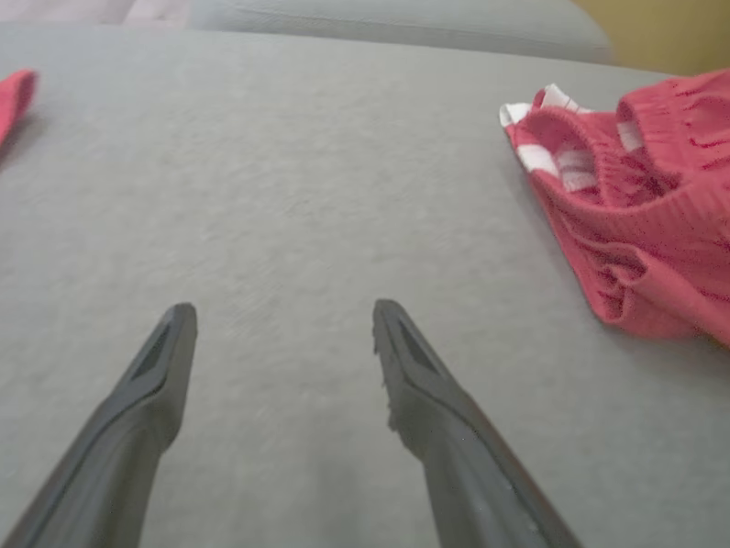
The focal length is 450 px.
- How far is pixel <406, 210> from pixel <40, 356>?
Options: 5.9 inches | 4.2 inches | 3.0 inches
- 5.9 inches
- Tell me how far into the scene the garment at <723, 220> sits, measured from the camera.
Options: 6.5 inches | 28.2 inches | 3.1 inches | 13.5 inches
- 6.5 inches
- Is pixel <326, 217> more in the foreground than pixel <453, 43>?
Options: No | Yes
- Yes
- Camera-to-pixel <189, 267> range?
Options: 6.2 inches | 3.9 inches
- 6.2 inches
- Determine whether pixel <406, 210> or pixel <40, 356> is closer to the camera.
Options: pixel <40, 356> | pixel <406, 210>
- pixel <40, 356>
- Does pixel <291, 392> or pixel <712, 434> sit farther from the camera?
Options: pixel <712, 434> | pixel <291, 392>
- pixel <712, 434>
